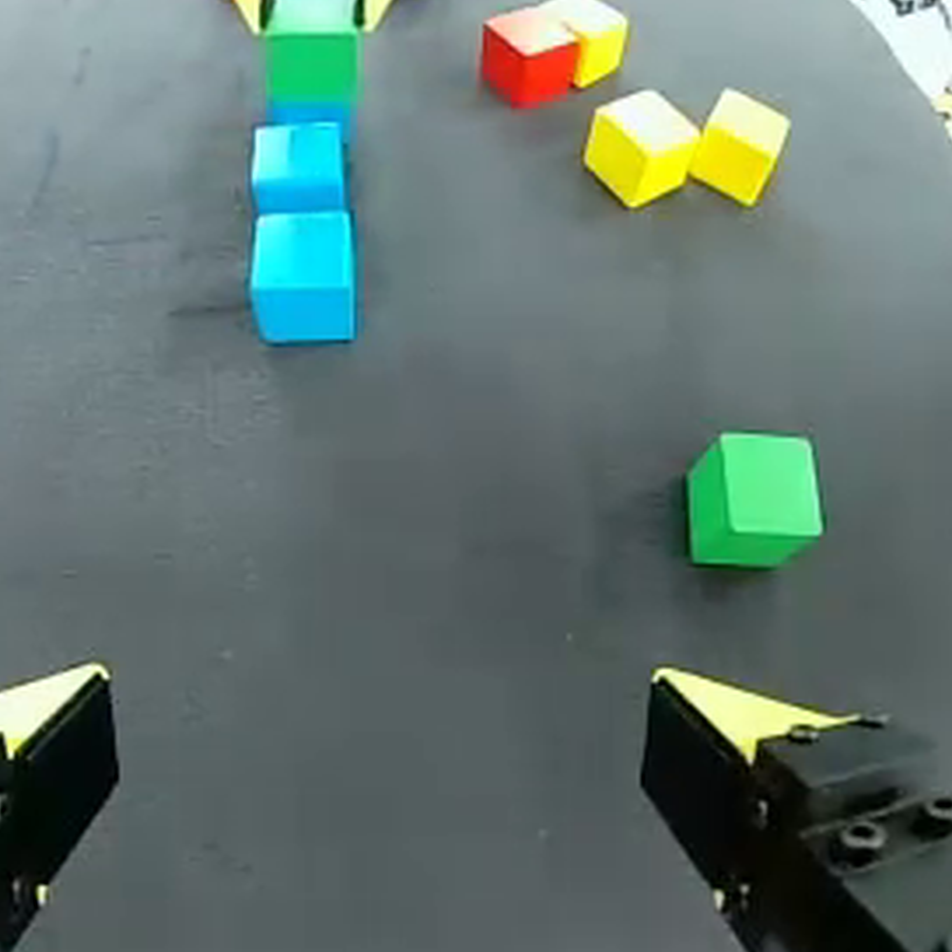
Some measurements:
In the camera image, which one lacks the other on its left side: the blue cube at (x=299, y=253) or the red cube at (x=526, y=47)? the blue cube
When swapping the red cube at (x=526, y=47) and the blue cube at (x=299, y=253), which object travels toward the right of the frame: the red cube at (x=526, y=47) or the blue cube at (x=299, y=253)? the blue cube
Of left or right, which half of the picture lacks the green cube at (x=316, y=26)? right
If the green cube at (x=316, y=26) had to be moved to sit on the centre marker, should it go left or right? right
